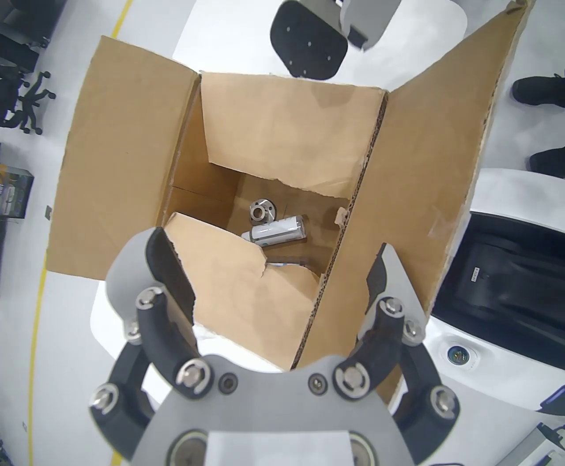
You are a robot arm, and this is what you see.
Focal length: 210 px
### How far does the point at (431, 170) lie from the point of view of this shot? Use a full sentence.
The estimated depth of the point at (431, 170) from the camera is 4.6 in.

### Find the real distance, not the image one, between the metal flange located at (262, 209) and the white spray bottle located at (277, 230). Use a full sentence.
A straight line from the metal flange located at (262, 209) to the white spray bottle located at (277, 230) would be 2.2 in long.

### Which is more close to camera, the metal flange located at (262, 209) or the point at (462, 434)? Use a full sentence.
Out of the metal flange located at (262, 209) and the point at (462, 434), closest to the camera is the metal flange located at (262, 209).

### Distance from the point at (471, 94) to the point at (462, 434)? Use a full sentence.
The segment joining the point at (462, 434) and the point at (471, 94) has a length of 48.4 in.

